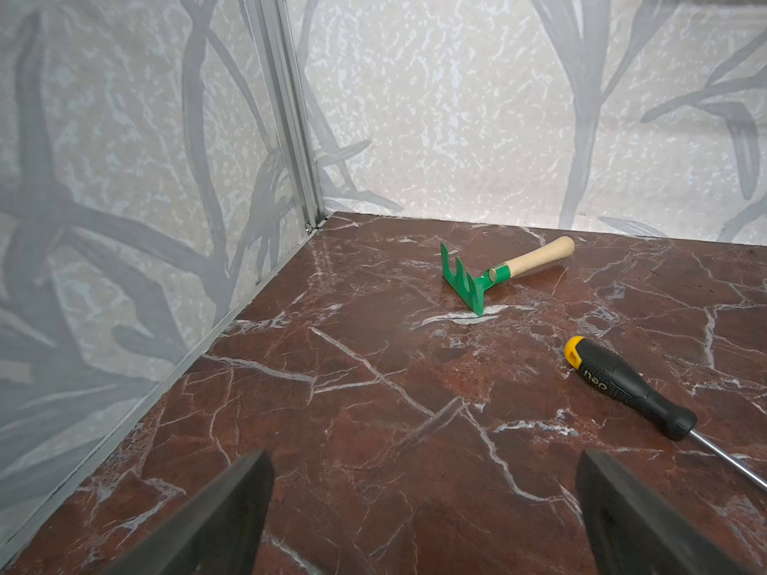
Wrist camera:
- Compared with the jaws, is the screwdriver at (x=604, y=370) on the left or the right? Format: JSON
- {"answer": "right"}
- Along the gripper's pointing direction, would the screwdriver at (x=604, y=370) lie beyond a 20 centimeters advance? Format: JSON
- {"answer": false}
